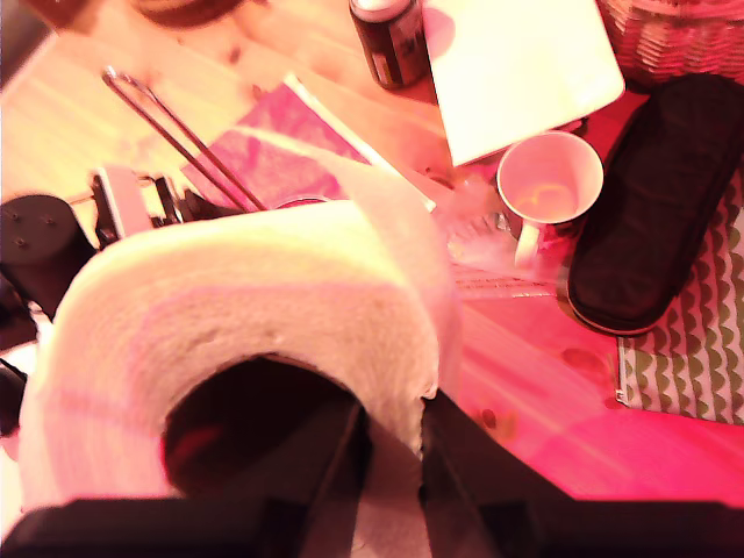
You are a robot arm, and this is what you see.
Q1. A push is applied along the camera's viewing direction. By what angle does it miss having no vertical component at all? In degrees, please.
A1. roughly 68°

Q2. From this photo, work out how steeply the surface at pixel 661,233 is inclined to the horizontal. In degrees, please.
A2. roughly 6°

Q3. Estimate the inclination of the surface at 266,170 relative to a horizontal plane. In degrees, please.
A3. roughly 0°

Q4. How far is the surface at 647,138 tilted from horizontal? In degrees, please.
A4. roughly 30°

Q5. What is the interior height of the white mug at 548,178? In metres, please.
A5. roughly 0.072 meters

